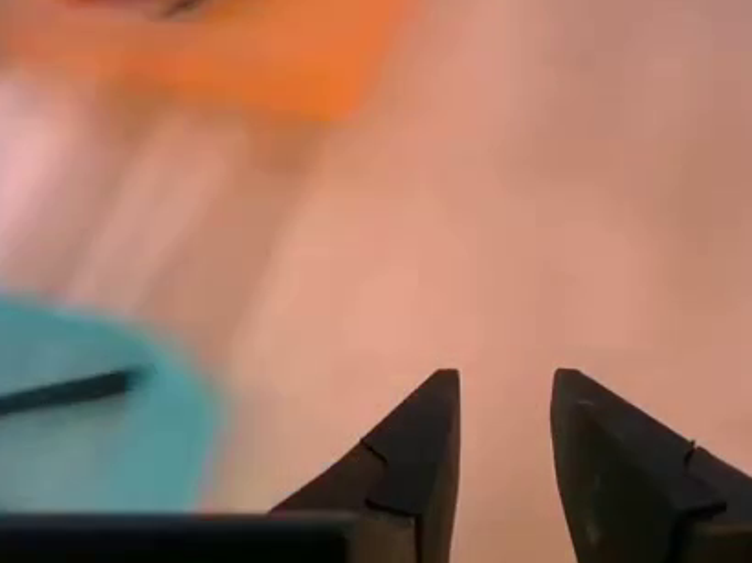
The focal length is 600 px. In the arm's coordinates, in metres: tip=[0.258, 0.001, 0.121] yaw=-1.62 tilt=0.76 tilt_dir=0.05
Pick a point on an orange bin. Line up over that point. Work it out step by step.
Orange bin: at (277, 48)
Where the gripper would land: (512, 483)
Error right in the picture ~ -0.114 m
Error up in the picture ~ 0.222 m
Picture right, in the arm's axes = (cos(yaw), sin(yaw)) = (cos(-1.62), sin(-1.62)) = (-0.049, -0.999)
Picture up, in the arm's axes = (-sin(yaw), cos(yaw)) = (0.999, -0.049)
Move = error right * picture right + error up * picture up = -0.114 * (-0.049, -0.999) + 0.222 * (0.999, -0.049) = (0.227, 0.103) m
New position = tip + move = (0.258, 0.001) + (0.227, 0.103) = (0.485, 0.104) m
Length of the move = sqrt(0.227**2 + 0.103**2) = 0.249 m
Lined up before the move (within 0.02 m)? 0.249 >= 0.02, so no
